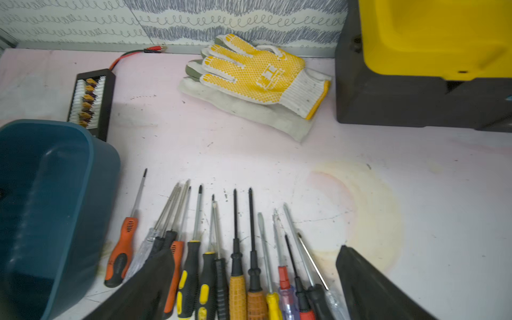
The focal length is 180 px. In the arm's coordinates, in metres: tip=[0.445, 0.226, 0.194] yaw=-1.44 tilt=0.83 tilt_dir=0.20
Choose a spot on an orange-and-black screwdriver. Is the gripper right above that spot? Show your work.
Orange-and-black screwdriver: at (123, 249)
Going straight down, the gripper lands at: (263, 242)
Error right in the picture ≈ -0.198 m
Error up in the picture ≈ -0.010 m
Picture right, in the arm's axes = (cos(yaw), sin(yaw)) = (cos(-1.44), sin(-1.44)) = (0.130, -0.991)
Picture up, in the arm's axes = (-sin(yaw), cos(yaw)) = (0.991, 0.130)
Move = error right × picture right + error up × picture up = -0.198 × (0.130, -0.991) + (-0.010) × (0.991, 0.130) = (-0.036, 0.195) m
Target = tip + move = (0.445, 0.226) + (-0.036, 0.195) = (0.409, 0.421) m
Distance to move = √((-0.036)² + 0.195²) = 0.198 m
Lined up (within 0.02 m)? 0.198 ≥ 0.02, so no
